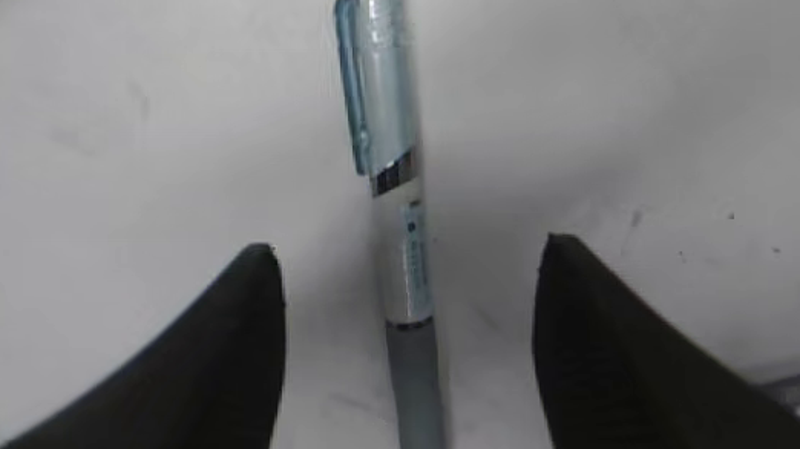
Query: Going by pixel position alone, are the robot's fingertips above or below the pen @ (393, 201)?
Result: below
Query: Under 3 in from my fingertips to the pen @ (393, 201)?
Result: yes
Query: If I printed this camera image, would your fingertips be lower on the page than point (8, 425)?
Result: no
